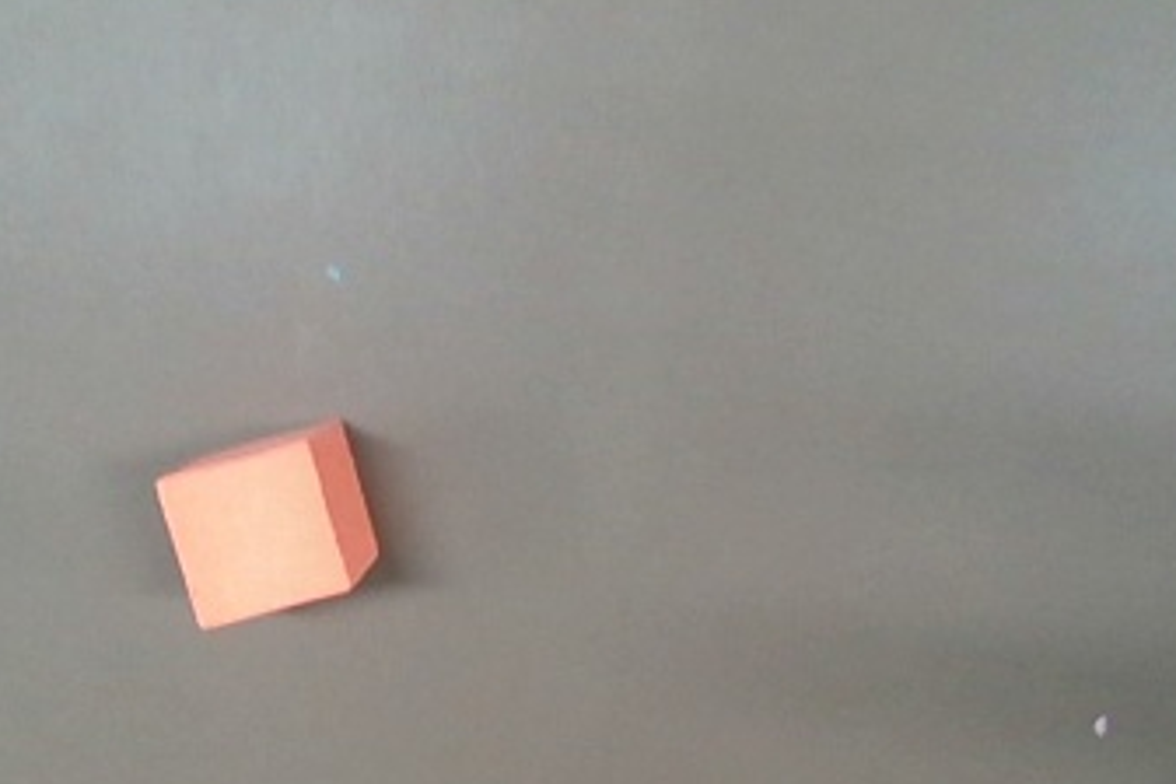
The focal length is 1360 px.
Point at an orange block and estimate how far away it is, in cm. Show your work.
Location: (271, 526)
Endpoints: (248, 447), (291, 606)
Apparent span = √((291 - 248)² + (606 - 447)²) = 165 px
True span ≈ 6.2 cm
Depth = focal length · true span / apparent span = 1360 · 6.2 / 165 = 51.1 cm
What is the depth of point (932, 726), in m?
0.562
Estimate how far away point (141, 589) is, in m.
0.582
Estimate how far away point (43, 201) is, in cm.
55.7
